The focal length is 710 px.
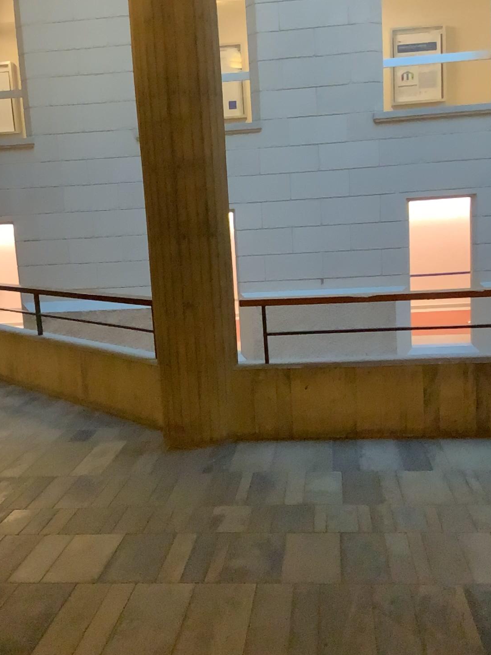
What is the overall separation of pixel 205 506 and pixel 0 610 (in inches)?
46.2

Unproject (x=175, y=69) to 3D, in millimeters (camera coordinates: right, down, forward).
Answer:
(-423, -1561, 4289)

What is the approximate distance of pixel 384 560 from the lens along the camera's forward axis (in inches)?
120

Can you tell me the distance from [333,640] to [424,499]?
129 cm

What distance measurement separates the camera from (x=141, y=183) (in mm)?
4425

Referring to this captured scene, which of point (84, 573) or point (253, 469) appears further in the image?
point (253, 469)

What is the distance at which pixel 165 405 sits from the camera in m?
4.74

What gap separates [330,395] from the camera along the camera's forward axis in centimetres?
465

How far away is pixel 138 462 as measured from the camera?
14.6 ft

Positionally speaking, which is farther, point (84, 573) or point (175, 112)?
point (175, 112)

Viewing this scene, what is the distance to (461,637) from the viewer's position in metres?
2.49

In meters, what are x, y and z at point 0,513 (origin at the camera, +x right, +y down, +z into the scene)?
(-1.28, 0.97, 3.77)

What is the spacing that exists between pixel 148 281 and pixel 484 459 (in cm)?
231

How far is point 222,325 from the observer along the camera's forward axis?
460cm

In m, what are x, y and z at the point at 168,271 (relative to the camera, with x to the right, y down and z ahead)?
(-0.48, -0.36, 4.50)

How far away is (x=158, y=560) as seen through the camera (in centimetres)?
317

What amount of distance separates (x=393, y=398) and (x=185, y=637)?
2428 mm

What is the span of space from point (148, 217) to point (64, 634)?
252 centimetres

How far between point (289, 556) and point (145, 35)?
3060 mm

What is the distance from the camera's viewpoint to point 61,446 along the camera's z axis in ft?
15.7
